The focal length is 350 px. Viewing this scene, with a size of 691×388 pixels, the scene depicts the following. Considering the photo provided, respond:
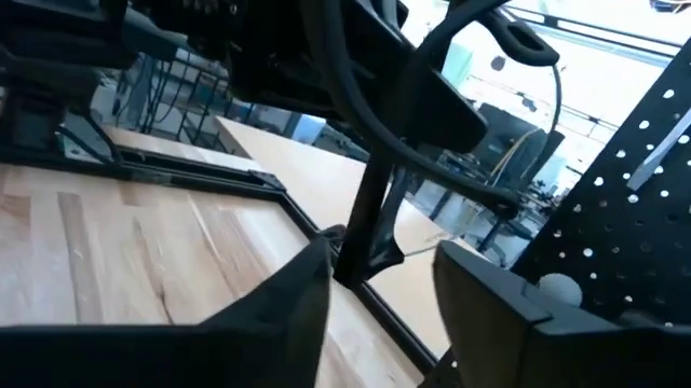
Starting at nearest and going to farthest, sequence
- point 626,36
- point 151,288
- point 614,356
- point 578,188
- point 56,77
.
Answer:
1. point 614,356
2. point 578,188
3. point 151,288
4. point 56,77
5. point 626,36

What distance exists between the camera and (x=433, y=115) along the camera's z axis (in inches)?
4.62

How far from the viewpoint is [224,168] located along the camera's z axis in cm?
64.5

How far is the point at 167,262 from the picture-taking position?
382 millimetres

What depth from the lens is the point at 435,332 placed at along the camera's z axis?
0.539 metres

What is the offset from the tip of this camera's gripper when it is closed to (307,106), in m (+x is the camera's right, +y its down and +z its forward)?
(-0.026, -0.050, 0.014)

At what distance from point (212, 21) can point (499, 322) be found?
0.113m

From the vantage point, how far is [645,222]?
254 millimetres

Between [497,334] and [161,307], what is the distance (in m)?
0.337

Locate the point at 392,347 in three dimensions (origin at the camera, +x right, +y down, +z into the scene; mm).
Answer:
(54, 195, 446)

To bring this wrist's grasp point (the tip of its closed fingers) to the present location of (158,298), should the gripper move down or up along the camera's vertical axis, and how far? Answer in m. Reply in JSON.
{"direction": "down", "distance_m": 0.079}

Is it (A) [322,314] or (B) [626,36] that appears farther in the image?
(B) [626,36]

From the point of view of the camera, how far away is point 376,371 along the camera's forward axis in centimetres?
39.3

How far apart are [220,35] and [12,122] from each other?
445 millimetres

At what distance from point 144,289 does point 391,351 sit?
290mm

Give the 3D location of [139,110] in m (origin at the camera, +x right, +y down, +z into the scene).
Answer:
(-1.453, -0.591, 2.388)

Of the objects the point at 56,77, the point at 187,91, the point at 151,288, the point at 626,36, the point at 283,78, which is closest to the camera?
the point at 283,78

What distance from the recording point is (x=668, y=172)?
24.9 centimetres

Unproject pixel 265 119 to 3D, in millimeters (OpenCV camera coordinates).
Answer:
(-741, -668, 3025)

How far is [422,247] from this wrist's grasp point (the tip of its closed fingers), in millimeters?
806

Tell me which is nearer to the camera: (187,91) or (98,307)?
(98,307)

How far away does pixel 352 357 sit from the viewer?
1.292ft

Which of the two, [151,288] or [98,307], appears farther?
[151,288]

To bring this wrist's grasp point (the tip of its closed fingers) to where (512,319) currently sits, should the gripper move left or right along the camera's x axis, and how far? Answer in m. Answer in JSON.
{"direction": "right", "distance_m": 0.019}

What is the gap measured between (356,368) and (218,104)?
103.88 inches

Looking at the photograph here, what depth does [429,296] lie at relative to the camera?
0.646 meters

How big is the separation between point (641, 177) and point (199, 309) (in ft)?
1.305
